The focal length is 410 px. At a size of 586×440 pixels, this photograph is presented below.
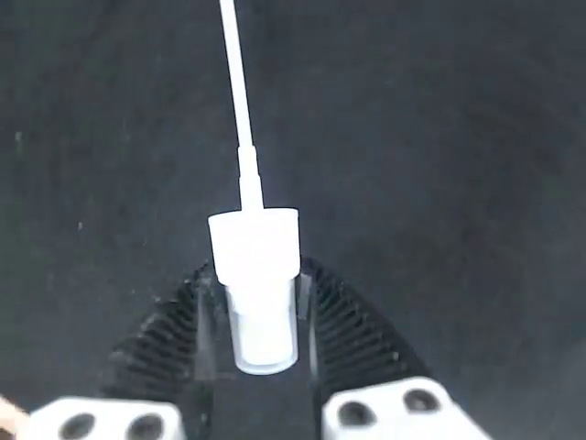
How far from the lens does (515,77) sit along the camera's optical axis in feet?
0.459

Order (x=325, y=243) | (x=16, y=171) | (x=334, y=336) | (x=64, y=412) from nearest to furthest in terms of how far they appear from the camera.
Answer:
1. (x=64, y=412)
2. (x=334, y=336)
3. (x=16, y=171)
4. (x=325, y=243)

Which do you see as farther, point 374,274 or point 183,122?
point 374,274

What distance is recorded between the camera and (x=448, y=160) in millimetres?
147

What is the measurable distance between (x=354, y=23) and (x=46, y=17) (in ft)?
0.288

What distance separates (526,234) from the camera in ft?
0.535

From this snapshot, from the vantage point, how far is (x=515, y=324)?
0.179 metres

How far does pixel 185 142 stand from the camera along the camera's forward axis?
13.1 cm

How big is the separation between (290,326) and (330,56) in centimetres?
8.2

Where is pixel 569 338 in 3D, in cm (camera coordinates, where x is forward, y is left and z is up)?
(18.7, -12.7, -5.6)

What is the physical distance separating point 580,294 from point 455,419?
141mm

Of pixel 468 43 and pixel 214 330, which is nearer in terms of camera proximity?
pixel 214 330

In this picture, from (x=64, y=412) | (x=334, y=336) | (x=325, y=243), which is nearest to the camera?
(x=64, y=412)

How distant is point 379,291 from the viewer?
0.534 ft

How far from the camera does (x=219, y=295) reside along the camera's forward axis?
0.376 feet

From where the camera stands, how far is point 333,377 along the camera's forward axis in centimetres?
8.6

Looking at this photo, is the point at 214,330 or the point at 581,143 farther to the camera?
the point at 581,143

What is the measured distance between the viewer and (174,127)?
0.129 meters

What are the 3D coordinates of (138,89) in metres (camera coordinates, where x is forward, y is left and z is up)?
(0.124, 0.044, 0.037)

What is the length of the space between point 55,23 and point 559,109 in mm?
164

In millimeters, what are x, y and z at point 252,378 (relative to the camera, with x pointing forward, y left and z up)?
(169, 14, -66)

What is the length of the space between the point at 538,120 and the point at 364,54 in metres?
0.069

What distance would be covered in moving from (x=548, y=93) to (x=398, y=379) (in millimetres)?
117
